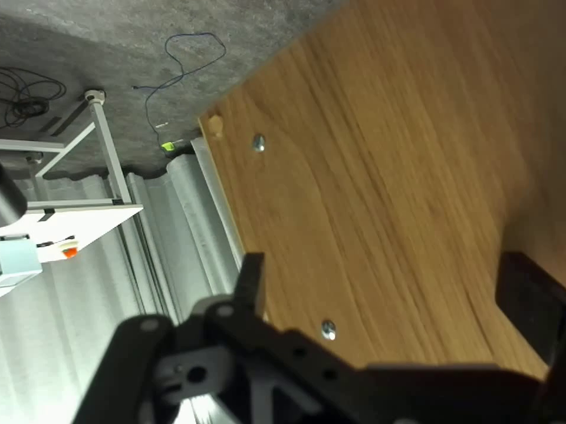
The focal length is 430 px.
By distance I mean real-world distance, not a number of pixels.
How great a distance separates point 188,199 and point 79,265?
2.969 feet

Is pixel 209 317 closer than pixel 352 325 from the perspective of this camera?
Yes

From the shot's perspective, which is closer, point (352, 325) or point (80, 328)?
point (352, 325)

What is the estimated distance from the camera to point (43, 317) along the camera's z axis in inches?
104.36

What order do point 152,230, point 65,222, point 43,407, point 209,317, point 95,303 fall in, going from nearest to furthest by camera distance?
point 209,317
point 65,222
point 43,407
point 95,303
point 152,230

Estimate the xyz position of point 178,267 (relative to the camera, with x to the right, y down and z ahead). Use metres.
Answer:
(-0.822, 0.434, 3.426)

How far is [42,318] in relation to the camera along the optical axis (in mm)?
2642

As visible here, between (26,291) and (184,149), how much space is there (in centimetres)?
149.1

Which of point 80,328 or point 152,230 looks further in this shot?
point 152,230

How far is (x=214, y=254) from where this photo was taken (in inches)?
130.27

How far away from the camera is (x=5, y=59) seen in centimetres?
197.0

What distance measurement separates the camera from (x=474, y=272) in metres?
0.170

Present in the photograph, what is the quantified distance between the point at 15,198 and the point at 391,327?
0.712 feet

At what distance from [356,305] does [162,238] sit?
134.47 inches

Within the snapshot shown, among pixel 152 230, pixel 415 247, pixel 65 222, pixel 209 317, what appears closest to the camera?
pixel 209 317

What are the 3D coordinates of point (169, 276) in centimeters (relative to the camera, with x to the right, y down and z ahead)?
(-87.3, 49.8, 335.6)

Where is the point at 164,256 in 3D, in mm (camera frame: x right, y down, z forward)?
(-922, 348, 3404)

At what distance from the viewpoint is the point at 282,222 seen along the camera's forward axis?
0.739 feet

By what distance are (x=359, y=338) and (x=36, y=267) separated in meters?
2.166

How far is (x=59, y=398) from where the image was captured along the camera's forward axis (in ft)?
8.270

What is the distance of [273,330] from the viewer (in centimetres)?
10.1

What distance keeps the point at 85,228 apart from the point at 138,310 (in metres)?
1.040

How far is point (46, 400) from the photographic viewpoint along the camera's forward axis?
8.126ft
